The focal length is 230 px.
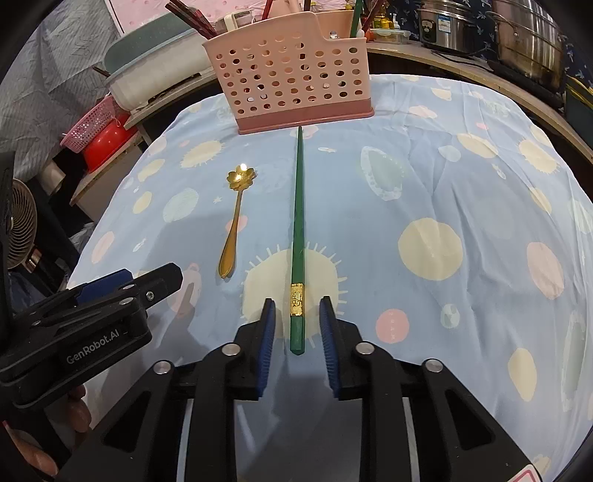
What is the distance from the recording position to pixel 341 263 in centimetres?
14.2

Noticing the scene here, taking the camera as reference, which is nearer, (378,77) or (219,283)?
(219,283)

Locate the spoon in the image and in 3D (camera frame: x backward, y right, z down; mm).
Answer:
(234, 226), at (-181, -52, -18)

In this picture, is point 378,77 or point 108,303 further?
point 378,77

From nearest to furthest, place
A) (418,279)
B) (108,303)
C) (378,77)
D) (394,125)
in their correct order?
1. (108,303)
2. (418,279)
3. (394,125)
4. (378,77)

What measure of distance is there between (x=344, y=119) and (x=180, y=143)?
10.61 inches

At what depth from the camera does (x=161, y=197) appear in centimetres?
23.8

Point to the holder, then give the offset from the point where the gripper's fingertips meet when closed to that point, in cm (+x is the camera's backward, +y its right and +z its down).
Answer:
(289, 74), offset (-7.8, -1.1, -23.7)

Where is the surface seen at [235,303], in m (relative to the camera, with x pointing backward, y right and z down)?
(-0.141, -0.040, 0.035)

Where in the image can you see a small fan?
(19, 230)

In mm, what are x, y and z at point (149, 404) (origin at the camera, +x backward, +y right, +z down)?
(-46, -44, 46)

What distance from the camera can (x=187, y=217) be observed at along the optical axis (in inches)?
8.02

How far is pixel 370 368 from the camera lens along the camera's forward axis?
6.7cm

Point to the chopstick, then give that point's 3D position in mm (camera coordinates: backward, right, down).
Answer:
(298,193), at (-184, 0, -46)

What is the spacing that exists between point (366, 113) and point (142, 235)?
30.1 centimetres

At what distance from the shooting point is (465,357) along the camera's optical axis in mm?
91

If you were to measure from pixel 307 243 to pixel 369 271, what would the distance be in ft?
0.151

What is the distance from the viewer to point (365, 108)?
240 mm

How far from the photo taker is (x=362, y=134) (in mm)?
220

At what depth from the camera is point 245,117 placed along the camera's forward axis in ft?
0.872

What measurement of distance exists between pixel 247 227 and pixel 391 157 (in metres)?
0.144
